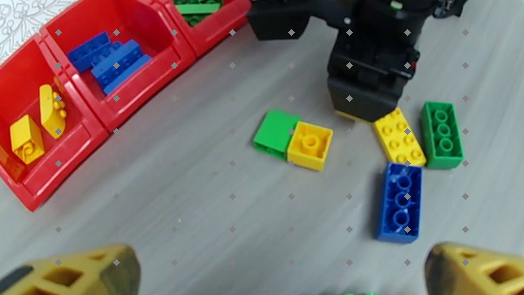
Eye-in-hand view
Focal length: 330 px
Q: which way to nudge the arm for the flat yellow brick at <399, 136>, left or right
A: right
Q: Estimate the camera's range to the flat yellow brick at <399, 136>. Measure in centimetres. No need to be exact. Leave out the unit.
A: 29
